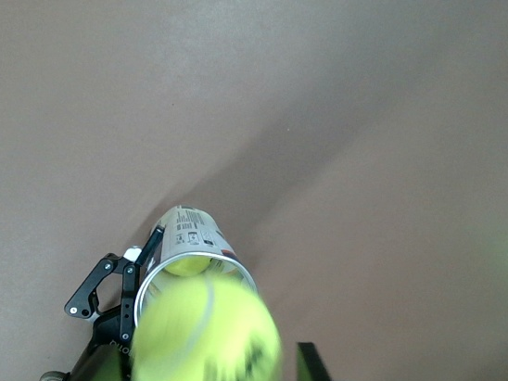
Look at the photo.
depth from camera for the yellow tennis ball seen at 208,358 15.5cm.
